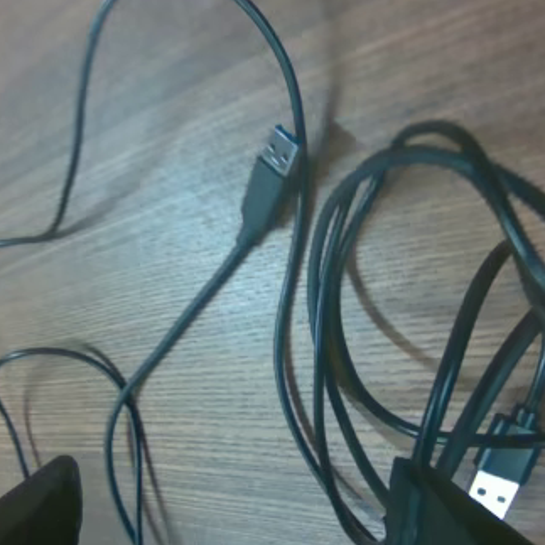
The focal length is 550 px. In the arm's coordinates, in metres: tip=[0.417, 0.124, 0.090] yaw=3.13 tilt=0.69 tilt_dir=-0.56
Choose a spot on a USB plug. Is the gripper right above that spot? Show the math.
USB plug: pixel (496, 486)
Spot straight below the gripper: (423, 368)
Gap right in the image ~ 0.025 m
Gap up in the image ~ -0.030 m
Image right, in the arm's axes = (cos(yaw), sin(yaw)) = (cos(3.13), sin(3.13)) = (-1.000, 0.012)
Image up, in the arm's axes = (-sin(yaw), cos(yaw)) = (-0.012, -1.000)
Move = gap right * image right + gap up * image up = 0.025 * (-1.000, 0.012) + (-0.030) * (-0.012, -1.000) = (-0.025, 0.030) m
Goal = tip + move = (0.417, 0.124) + (-0.025, 0.030) = (0.392, 0.154) m
Distance to move = sqrt((-0.025)**2 + 0.030**2) = 0.039 m
Lined up (within 0.02 m)? 0.039 >= 0.02, so no
